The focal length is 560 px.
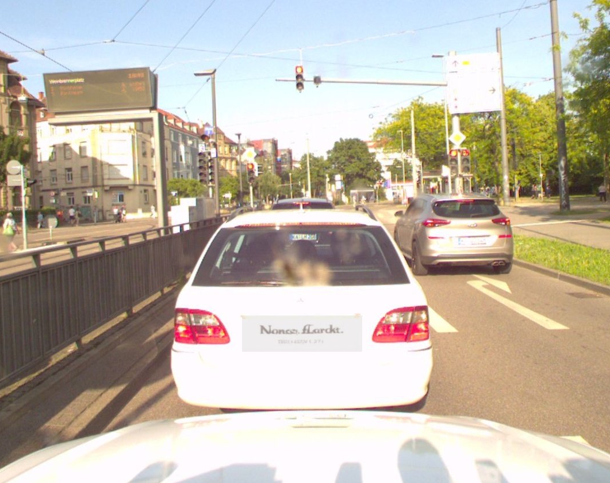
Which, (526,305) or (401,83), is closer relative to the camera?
(526,305)

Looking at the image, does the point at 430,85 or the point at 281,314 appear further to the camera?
the point at 430,85

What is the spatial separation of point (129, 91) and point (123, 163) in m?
70.0

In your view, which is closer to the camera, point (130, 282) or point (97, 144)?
point (130, 282)

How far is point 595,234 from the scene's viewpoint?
638 inches

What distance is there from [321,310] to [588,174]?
3393 inches

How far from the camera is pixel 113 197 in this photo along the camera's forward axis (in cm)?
7185

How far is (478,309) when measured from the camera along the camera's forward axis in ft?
25.5

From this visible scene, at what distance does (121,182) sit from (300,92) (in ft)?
199

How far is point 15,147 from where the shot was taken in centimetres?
4364

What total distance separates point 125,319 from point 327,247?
3.53 m

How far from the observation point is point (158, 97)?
8798mm

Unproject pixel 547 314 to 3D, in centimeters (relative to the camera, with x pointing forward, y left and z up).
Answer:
(745, -319, -92)

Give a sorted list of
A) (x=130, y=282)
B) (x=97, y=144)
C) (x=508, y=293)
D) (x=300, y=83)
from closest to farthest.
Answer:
(x=130, y=282) < (x=508, y=293) < (x=300, y=83) < (x=97, y=144)

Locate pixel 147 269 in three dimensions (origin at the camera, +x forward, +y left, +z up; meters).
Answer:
(7.33, 2.07, -0.34)

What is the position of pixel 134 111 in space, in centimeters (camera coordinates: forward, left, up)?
(857, 268, 201)

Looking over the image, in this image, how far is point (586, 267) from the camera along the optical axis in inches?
411

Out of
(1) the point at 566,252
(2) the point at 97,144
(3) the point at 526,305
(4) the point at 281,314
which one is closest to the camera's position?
(4) the point at 281,314

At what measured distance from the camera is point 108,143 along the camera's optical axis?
73.6 meters

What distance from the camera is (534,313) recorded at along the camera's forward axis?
748cm

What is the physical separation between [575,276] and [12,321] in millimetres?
9037

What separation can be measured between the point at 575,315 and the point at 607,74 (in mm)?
17636

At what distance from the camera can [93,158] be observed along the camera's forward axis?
73.8 metres
